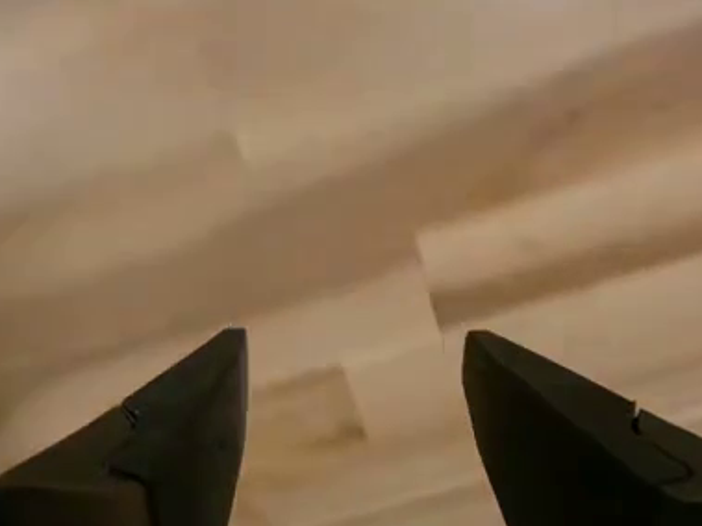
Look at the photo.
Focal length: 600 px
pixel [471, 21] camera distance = 19.3 cm.
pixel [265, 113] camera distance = 19.4 cm.
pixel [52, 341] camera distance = 21.7 cm.
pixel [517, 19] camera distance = 19.6 cm.
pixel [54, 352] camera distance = 21.9 cm.
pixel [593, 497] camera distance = 6.8 cm.
